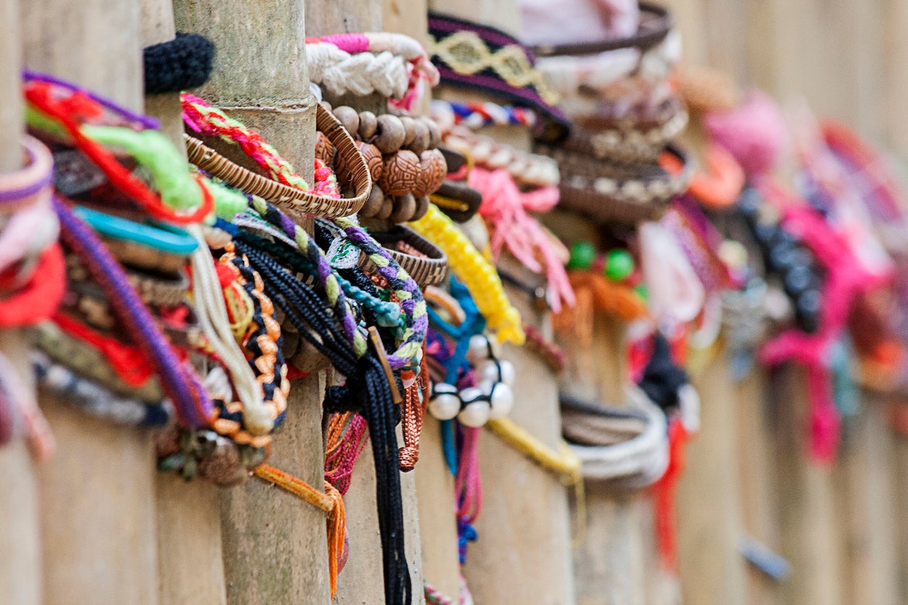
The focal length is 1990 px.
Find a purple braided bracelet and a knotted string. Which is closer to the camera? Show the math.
Purple braided bracelet: pixel (137, 319), depth ~ 51.4 cm
Knotted string: pixel (521, 228), depth ~ 81.9 cm
Depths: 51.4 < 81.9
Answer: purple braided bracelet
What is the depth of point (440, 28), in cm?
80.3
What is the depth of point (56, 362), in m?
0.50
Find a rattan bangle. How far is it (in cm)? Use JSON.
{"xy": [292, 194], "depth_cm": 60.1}
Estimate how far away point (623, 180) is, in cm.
91.0
